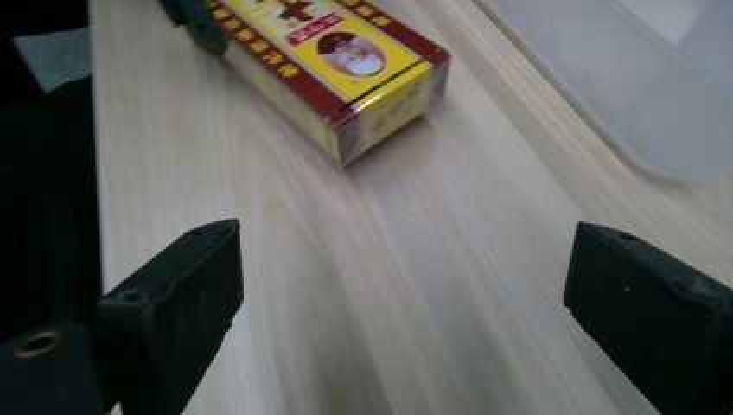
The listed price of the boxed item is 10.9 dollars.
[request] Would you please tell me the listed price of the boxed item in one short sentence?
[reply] The listed price is 10.9 dollars.
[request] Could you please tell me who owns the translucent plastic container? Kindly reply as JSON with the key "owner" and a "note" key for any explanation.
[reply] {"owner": null, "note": "I can't tell who owns the container from the photo."}
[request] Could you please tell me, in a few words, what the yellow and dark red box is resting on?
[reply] On a light wood-grain surface.
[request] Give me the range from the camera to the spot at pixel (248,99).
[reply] approx. 7.5 in
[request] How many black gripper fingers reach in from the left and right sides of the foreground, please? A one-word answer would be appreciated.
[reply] Two
